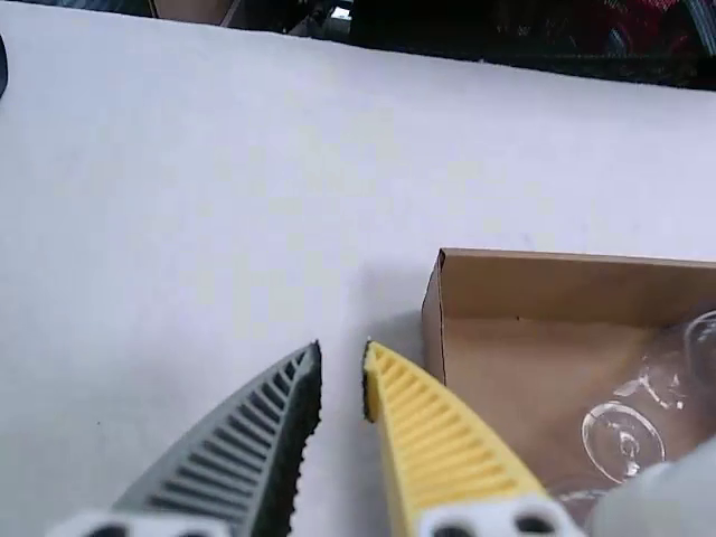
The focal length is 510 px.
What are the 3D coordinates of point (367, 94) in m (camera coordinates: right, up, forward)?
(0.010, 0.110, 0.325)

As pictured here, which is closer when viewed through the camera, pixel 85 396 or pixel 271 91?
pixel 85 396

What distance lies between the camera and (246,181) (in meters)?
0.279

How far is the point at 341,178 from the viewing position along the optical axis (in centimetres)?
28.9

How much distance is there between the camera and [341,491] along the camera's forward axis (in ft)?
0.683

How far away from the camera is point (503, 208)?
29.3 cm

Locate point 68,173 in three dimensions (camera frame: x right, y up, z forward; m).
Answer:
(-0.148, 0.048, 0.267)

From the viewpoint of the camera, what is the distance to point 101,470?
7.95 inches

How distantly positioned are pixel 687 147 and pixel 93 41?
391mm

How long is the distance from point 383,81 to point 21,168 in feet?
0.709

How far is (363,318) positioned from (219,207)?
9.6 centimetres

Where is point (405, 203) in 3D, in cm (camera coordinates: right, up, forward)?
(3.1, 3.6, 28.6)

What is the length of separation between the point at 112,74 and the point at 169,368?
191 mm

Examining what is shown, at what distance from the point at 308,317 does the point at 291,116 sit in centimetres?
13.2

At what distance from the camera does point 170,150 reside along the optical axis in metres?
0.283

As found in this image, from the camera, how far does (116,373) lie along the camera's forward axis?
0.221 meters

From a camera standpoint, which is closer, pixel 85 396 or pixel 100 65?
pixel 85 396

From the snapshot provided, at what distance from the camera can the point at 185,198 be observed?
26.9 cm

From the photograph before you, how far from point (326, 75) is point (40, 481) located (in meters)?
0.267

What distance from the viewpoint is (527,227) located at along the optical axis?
0.289 meters
